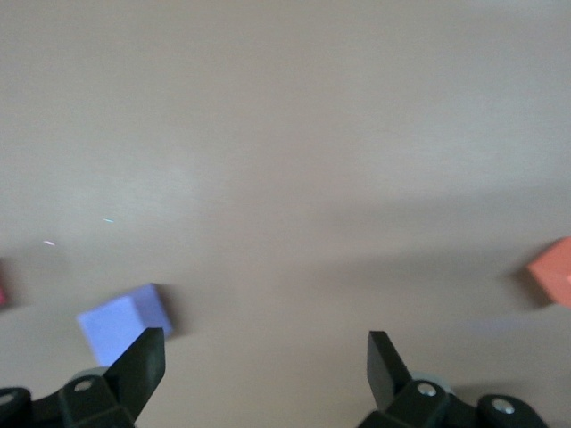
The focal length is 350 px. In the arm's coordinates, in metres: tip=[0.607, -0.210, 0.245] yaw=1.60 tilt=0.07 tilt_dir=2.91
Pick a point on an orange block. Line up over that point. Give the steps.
Orange block: at (550, 267)
Going straight down, the gripper lands at: (276, 265)
Error right in the picture: about 0.312 m
Error up in the picture: about -0.005 m
Picture right, in the arm's axes = (cos(yaw), sin(yaw)) = (cos(1.60), sin(1.60)) = (-0.029, 1.000)
Picture up, in the arm's axes = (-sin(yaw), cos(yaw)) = (-1.000, -0.029)
Move = error right * picture right + error up * picture up = 0.312 * (-0.029, 1.000) + (-0.005) * (-1.000, -0.029) = (-0.004, 0.312) m
New position = tip + move = (0.607, -0.210) + (-0.004, 0.312) = (0.603, 0.102) m
Length of the move = sqrt((-0.004)^2 + 0.312^2) = 0.312 m
Lined up to begin with (within 0.02 m)? 0.312 >= 0.02, so no
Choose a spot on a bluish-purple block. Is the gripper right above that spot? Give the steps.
Bluish-purple block: at (111, 325)
Going straight down, the gripper lands at: (276, 265)
Error right in the picture: about -0.172 m
Error up in the picture: about -0.051 m
Picture right, in the arm's axes = (cos(yaw), sin(yaw)) = (cos(1.60), sin(1.60)) = (-0.029, 1.000)
Picture up, in the arm's axes = (-sin(yaw), cos(yaw)) = (-1.000, -0.029)
Move = error right * picture right + error up * picture up = -0.172 * (-0.029, 1.000) + (-0.051) * (-1.000, -0.029) = (0.056, -0.171) m
New position = tip + move = (0.607, -0.210) + (0.056, -0.171) = (0.663, -0.381) m
Length of the move = sqrt(0.056^2 + (-0.171)^2) = 0.180 m
Lined up (within 0.02 m)? 0.180 >= 0.02, so no
